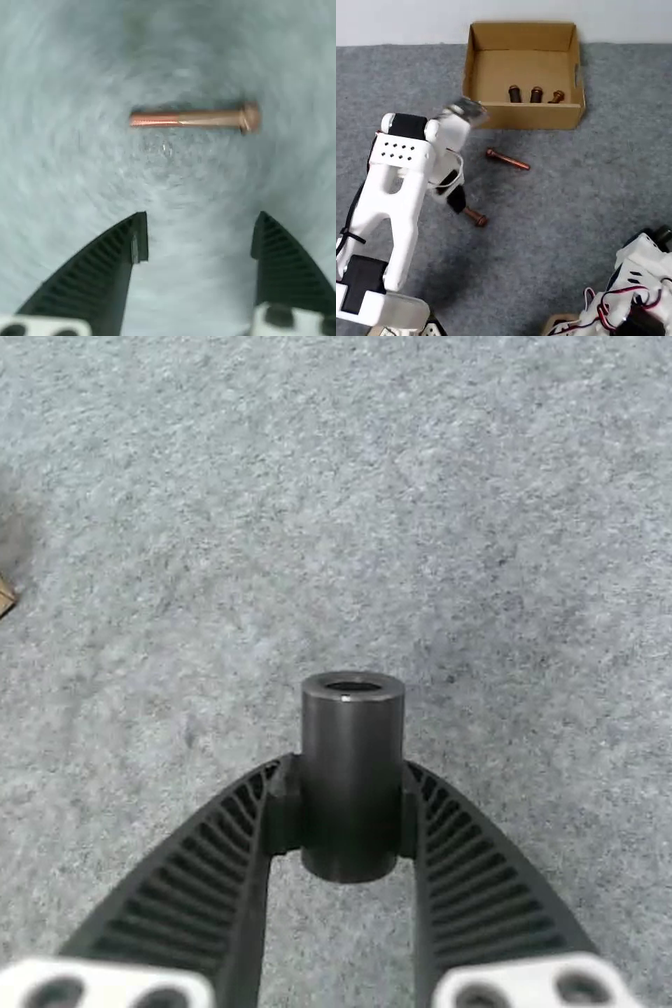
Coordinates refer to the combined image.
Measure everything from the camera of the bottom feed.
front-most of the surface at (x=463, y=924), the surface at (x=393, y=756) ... surface at (x=463, y=924)
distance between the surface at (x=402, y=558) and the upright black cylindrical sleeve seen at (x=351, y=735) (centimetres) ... 16.2
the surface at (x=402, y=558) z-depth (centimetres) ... 26.8
